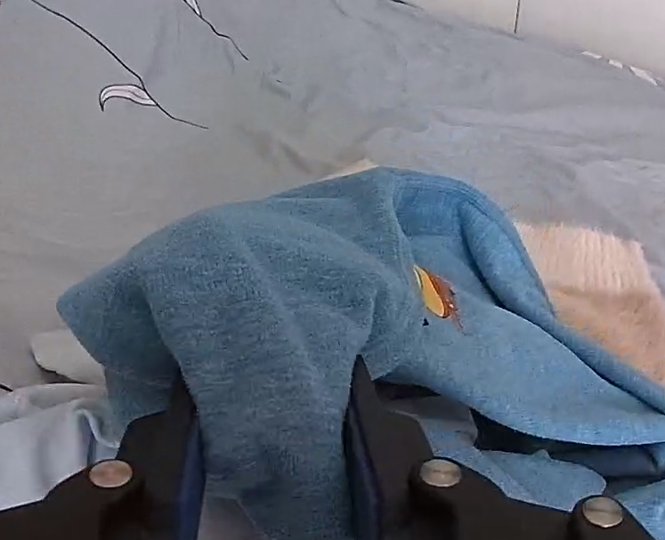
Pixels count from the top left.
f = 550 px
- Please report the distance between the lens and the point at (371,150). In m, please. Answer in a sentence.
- Looking through the camera, the point at (371,150) is about 0.517 m away.
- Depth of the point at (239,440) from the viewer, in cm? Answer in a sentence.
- The estimated depth of the point at (239,440) from the camera is 10.0 cm.
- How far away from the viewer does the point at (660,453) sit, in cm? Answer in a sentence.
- The estimated depth of the point at (660,453) from the camera is 16.2 cm.
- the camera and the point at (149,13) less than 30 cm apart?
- Nope
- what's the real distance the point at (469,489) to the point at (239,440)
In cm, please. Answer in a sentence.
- Going straight from the point at (469,489) to the point at (239,440) covers 4.4 cm.
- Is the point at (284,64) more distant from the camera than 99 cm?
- Nope
